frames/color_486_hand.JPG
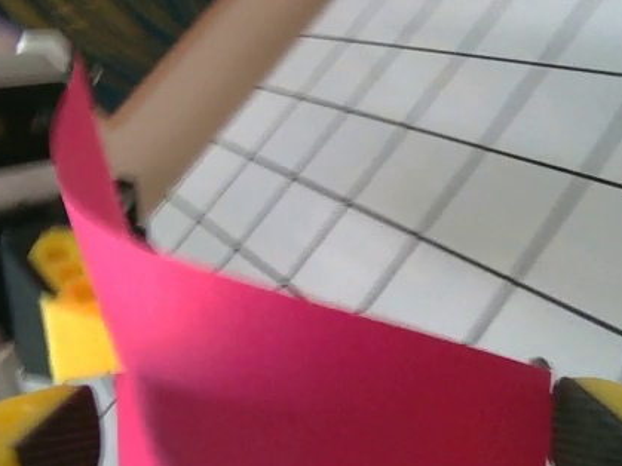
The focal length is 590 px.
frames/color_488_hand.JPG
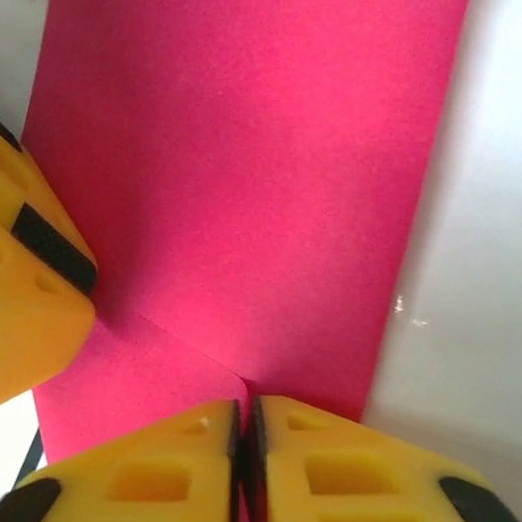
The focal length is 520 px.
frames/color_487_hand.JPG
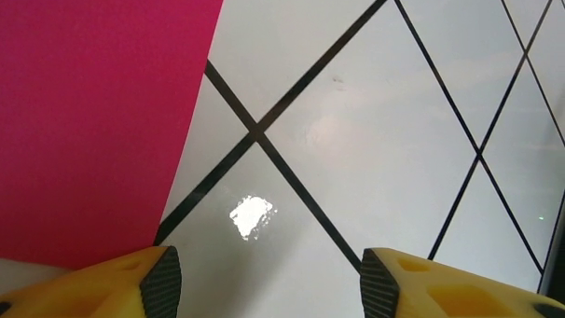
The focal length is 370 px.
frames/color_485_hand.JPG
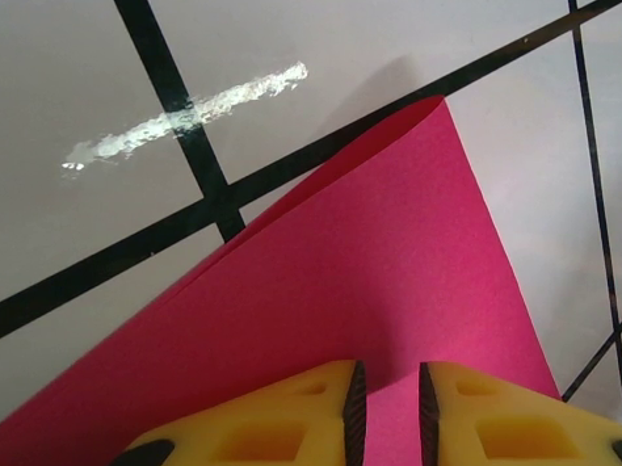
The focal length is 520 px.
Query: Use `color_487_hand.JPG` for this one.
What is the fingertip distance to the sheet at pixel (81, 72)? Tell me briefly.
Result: approx 2.6 inches
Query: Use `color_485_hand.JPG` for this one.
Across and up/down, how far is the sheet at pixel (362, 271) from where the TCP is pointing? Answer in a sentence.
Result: The move is 0.2 inches left and 0.8 inches up.
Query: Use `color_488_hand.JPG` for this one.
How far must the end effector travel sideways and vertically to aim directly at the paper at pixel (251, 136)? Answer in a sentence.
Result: Move the gripper 0.0 inches right and 1.7 inches up.
